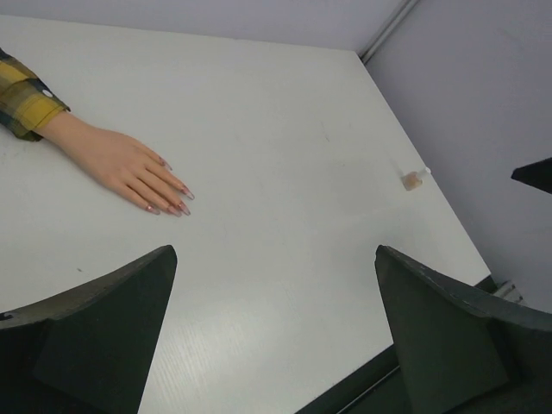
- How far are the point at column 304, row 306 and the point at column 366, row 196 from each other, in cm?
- They're about 29.4 cm apart.
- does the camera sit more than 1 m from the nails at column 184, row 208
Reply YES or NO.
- NO
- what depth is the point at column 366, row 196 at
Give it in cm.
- Depth: 71.2 cm.
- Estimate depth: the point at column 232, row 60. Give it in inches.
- About 27.8 in from the camera.
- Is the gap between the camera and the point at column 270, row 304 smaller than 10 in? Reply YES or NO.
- NO
